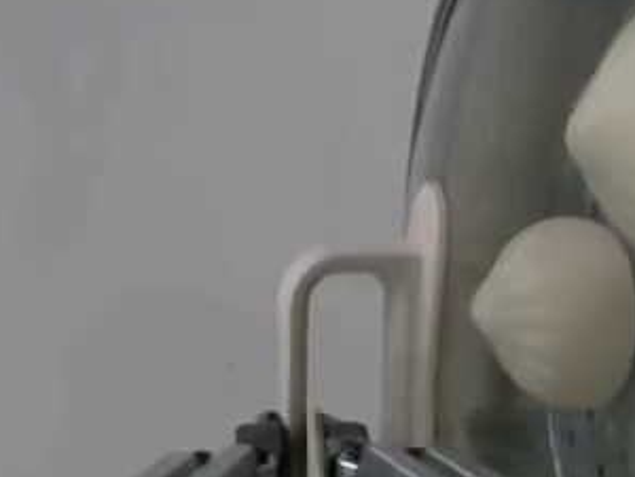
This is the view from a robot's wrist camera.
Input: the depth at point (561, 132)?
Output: Point (561, 132) sits about 28.9 cm away.
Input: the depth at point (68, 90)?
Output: Point (68, 90) sits about 51.8 cm away.
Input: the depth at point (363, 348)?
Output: Point (363, 348) sits about 54.1 cm away.
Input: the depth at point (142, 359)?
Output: Point (142, 359) sits about 53.3 cm away.
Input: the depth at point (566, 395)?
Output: Point (566, 395) sits about 27.8 cm away.
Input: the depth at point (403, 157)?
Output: Point (403, 157) sits about 53.5 cm away.
